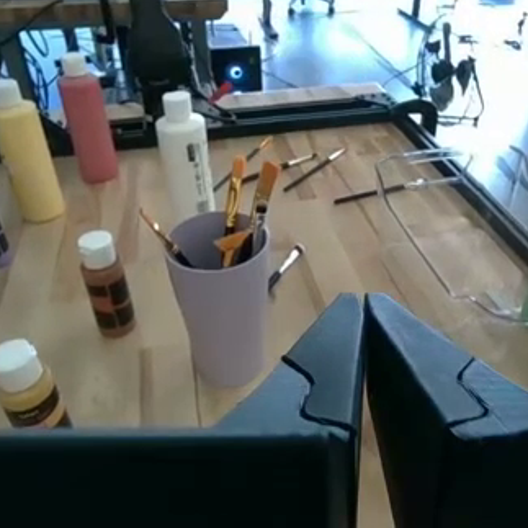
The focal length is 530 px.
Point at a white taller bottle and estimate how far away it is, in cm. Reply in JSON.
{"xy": [182, 125], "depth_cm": 52.9}
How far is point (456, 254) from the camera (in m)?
0.590
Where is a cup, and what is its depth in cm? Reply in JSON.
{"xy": [221, 293], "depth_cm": 37.8}
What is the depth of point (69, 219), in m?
0.631
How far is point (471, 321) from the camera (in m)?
0.503
